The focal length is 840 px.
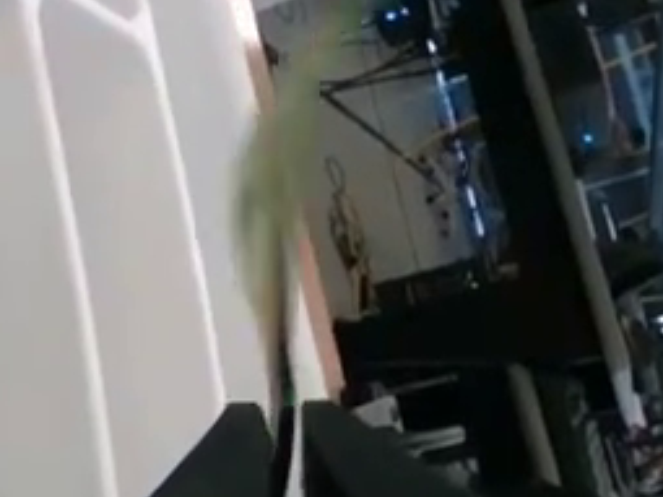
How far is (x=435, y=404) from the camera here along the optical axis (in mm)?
820

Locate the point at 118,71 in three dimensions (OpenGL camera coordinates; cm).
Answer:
(-5.4, 4.5, -21.1)

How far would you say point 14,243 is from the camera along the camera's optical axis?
0.16 m

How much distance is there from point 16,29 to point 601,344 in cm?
69.9

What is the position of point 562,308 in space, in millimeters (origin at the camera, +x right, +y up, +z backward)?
(206, -56, -803)

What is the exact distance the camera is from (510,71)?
0.86 metres

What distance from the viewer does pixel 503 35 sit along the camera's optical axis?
87.3cm

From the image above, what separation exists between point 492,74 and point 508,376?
299mm

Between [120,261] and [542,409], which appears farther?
[542,409]

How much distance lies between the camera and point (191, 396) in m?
0.21

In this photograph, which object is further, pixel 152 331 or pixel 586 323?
pixel 586 323

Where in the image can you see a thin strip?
[266,266]

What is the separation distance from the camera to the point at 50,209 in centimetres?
16.4

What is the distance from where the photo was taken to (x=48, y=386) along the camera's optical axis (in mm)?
159

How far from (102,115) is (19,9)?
1.61 inches

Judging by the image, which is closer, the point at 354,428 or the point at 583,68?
the point at 354,428

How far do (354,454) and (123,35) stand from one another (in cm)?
15.7

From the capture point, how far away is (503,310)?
2.715ft
